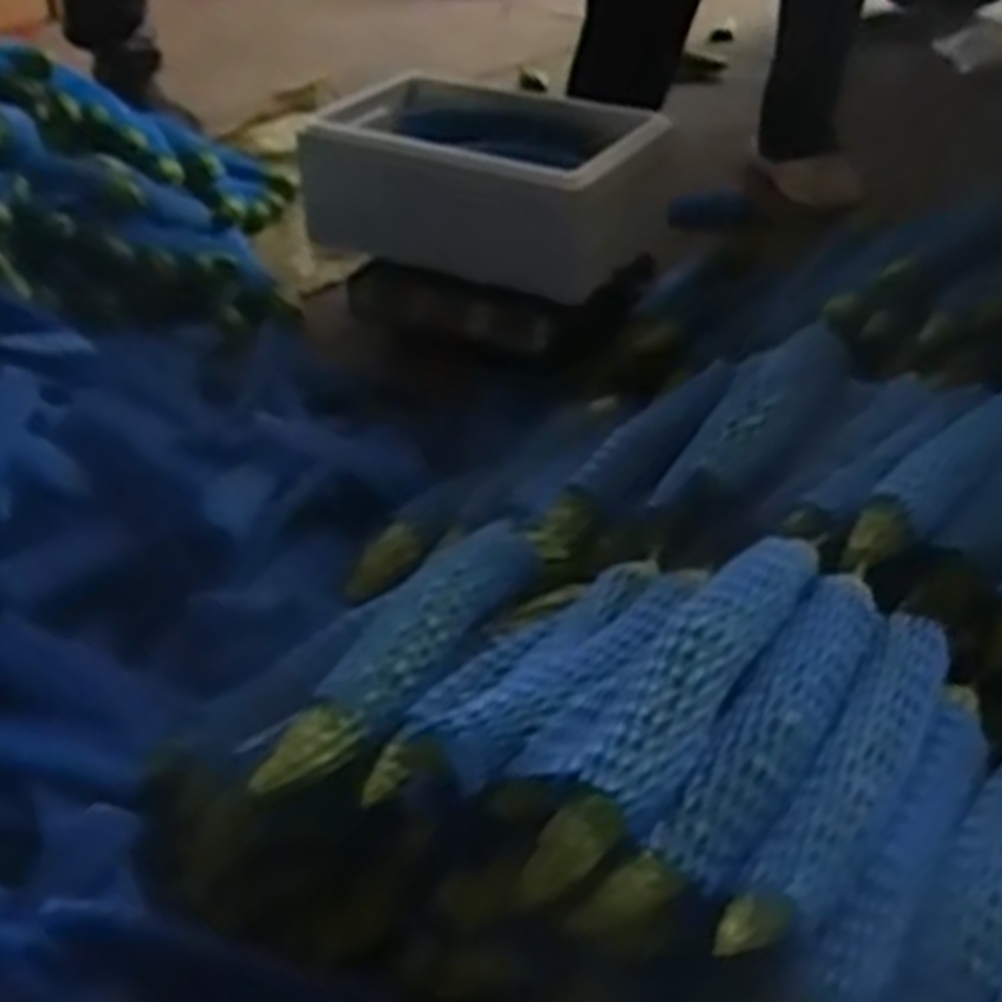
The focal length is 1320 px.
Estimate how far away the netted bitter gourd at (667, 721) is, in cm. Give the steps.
Edges: (774, 537), (543, 903)
Real size ≈ 24.7 cm
Apparent size = √((774 − 543)² + (903 − 537)²) = 433 px
Distance = focal length × real size ÷ apparent size = 1320 × 24.7 ÷ 433 = 75.3 cm
